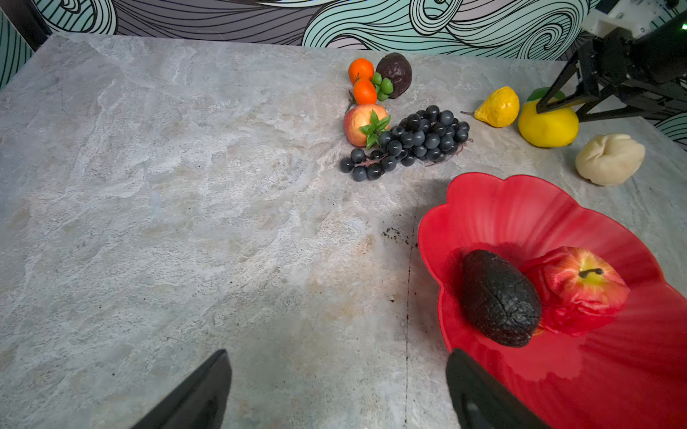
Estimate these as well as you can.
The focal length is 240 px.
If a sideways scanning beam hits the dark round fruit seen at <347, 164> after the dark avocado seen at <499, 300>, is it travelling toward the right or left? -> left
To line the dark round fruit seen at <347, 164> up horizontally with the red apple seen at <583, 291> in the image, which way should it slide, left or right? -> right
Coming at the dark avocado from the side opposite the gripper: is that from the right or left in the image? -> right
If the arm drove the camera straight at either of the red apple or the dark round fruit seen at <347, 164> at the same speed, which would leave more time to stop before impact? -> the dark round fruit
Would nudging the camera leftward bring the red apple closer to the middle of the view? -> no
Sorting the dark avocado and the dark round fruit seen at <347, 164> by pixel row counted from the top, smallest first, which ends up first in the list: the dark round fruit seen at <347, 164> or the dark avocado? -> the dark round fruit
